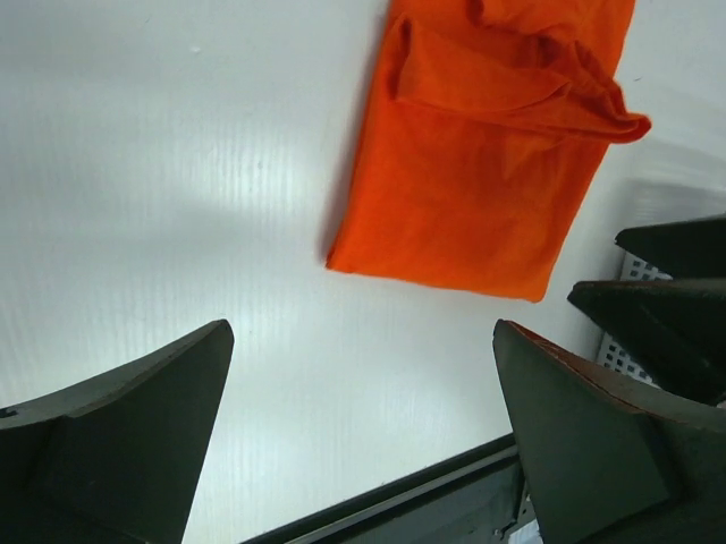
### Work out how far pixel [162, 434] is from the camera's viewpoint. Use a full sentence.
The estimated depth of pixel [162, 434] from the camera is 100 millimetres.

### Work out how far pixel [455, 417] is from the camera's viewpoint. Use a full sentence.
The estimated depth of pixel [455, 417] from the camera is 392 millimetres.

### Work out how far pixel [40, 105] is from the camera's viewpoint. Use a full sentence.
The estimated depth of pixel [40, 105] from the camera is 184 millimetres.

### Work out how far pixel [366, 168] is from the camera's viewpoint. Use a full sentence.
The estimated depth of pixel [366, 168] from the camera is 262 millimetres.

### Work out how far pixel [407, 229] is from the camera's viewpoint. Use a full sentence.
The estimated depth of pixel [407, 229] from the camera is 283 millimetres.

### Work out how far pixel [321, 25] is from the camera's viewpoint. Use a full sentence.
The estimated depth of pixel [321, 25] from the camera is 237 millimetres.

